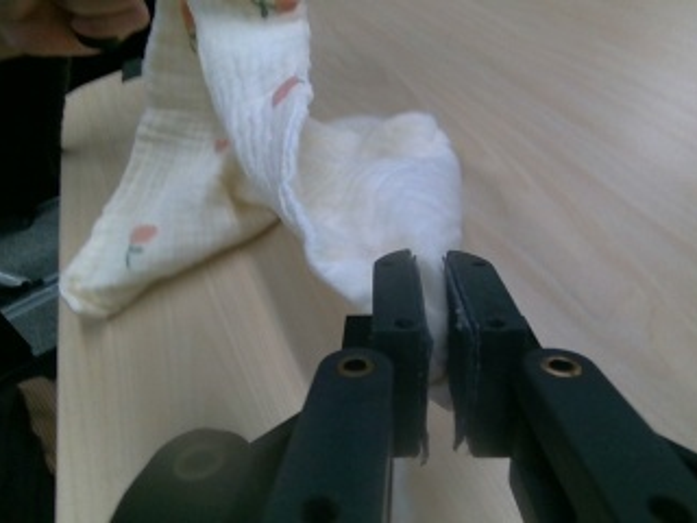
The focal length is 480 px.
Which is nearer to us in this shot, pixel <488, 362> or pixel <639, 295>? Pixel <488, 362>.
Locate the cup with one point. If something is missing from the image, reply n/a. n/a
